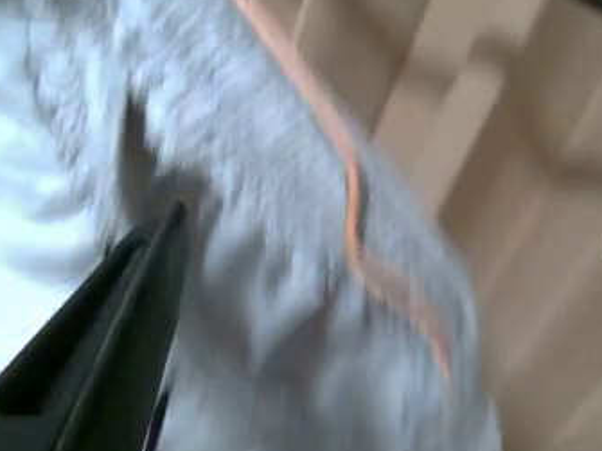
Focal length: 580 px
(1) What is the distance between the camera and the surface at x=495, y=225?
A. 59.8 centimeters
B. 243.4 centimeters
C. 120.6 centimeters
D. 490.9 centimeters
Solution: A. 59.8 centimeters
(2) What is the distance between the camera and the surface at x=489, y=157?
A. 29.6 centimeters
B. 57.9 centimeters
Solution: B. 57.9 centimeters
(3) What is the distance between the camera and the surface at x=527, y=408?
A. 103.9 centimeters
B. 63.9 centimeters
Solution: B. 63.9 centimeters
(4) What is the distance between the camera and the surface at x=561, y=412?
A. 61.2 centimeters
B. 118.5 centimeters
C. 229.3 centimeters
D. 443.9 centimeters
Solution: A. 61.2 centimeters
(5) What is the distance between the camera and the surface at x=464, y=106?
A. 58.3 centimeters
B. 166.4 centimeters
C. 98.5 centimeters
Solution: A. 58.3 centimeters
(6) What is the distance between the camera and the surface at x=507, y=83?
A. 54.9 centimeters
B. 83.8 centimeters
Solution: A. 54.9 centimeters
